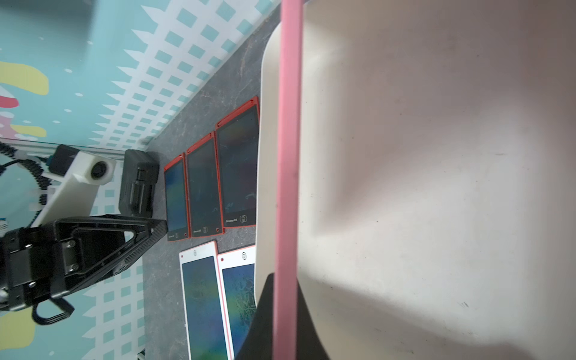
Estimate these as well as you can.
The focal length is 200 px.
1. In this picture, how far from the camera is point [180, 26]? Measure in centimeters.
about 41.7 centimeters
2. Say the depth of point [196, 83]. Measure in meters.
about 0.572 meters
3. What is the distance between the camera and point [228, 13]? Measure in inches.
about 16.1 inches
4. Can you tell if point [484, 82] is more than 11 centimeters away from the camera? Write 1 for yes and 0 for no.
1
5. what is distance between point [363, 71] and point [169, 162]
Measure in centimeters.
about 59.7 centimeters
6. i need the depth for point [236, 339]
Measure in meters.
about 0.391 meters
